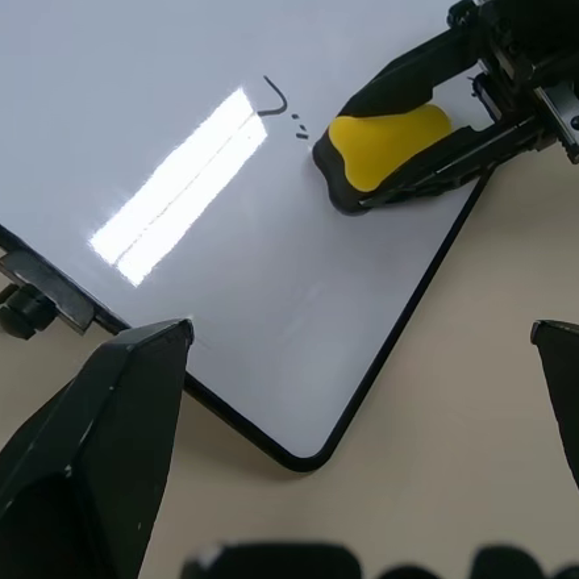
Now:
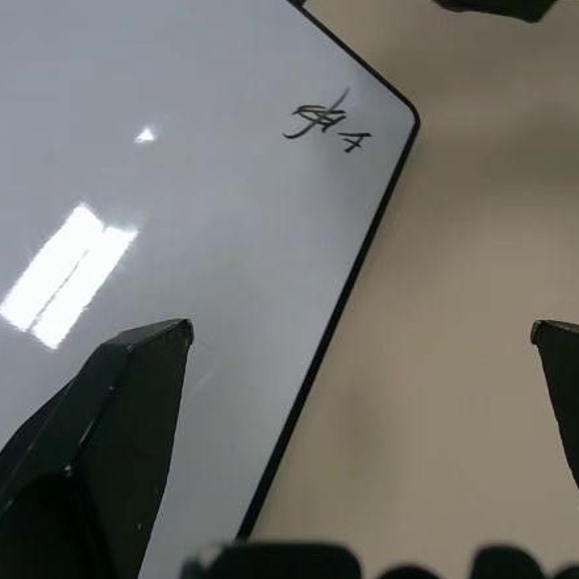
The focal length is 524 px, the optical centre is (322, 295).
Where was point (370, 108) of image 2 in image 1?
hidden
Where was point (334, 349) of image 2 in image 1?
[440, 278]
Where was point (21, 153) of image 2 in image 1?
[193, 57]
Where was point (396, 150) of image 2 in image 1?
hidden
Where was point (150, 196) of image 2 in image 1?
[295, 112]
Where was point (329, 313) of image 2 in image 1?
[440, 245]
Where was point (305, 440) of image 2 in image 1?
[406, 352]
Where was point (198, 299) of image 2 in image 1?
[327, 211]
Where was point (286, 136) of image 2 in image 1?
hidden
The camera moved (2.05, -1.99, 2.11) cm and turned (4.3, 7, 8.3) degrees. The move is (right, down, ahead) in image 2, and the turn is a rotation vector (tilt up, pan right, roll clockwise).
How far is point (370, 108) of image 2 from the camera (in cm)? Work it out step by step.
Same point in image 1: hidden, so can't triangulate
Depth by eye ≈ 32.0 cm
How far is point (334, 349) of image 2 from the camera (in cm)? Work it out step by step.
Same point in image 1: (440, 278)
Lens distortion: small
With the camera's turn undone = (440, 278) rotated by (-4.3, -7, -8.3) degrees = (374, 305)
Shift in y = 305 - 349 = -44 px
Pixels from centre = 305 - 295 = 10 px
Depth = (focal length * move down - pixels from centre * move ahead) / shift = (524 * (-1.99) - 10 * 2.11) / (-44) = (-1042.76 - 21.1) / (-44) = -1063.86 / (-44) = 24.2 cm
